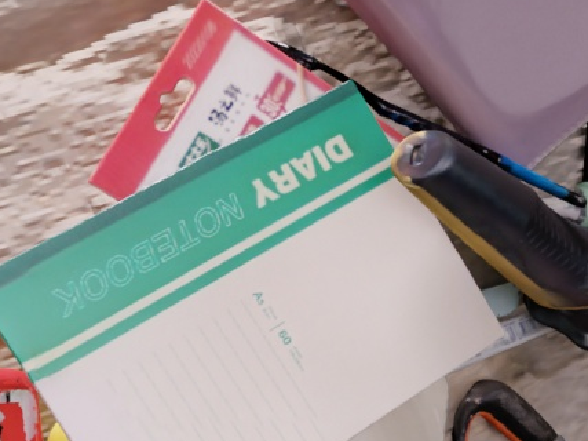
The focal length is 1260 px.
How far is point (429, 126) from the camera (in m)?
0.64
